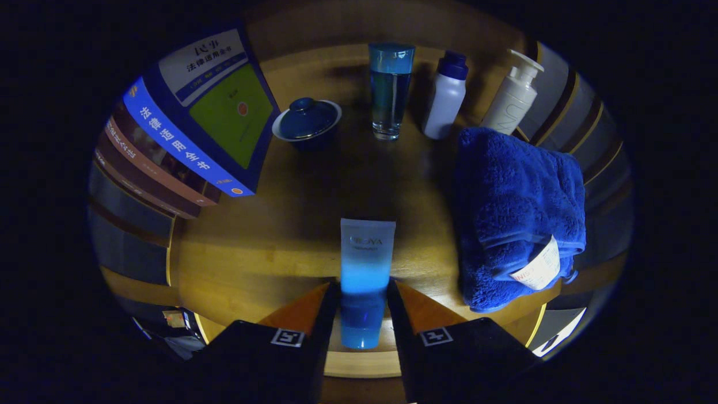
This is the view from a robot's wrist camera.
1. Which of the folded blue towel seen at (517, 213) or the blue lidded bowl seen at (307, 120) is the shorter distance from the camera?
That's the folded blue towel.
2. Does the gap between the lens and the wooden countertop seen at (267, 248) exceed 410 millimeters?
No.
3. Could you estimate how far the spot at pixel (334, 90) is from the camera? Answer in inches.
The camera is 8.5 inches from the spot at pixel (334, 90).
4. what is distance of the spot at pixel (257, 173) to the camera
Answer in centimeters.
About 19.7 centimeters from the camera.
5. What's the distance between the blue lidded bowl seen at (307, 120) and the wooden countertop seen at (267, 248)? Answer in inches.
Roughly 5.8 inches in a straight line.
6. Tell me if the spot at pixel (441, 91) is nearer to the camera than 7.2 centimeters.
No.
